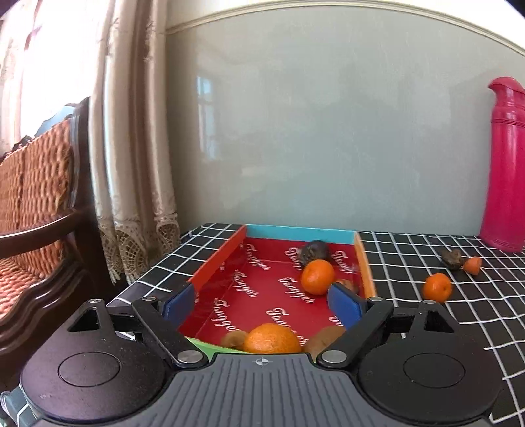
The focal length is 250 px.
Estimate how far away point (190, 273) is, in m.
0.353
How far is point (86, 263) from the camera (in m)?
0.548
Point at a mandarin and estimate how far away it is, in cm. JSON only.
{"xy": [317, 277], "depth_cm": 27.5}
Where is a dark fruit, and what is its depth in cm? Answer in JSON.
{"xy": [314, 252], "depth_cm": 33.6}
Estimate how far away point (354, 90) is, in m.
0.447
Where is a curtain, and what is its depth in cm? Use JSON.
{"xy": [131, 164], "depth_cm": 49.7}
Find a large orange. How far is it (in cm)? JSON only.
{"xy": [270, 338], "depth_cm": 15.4}
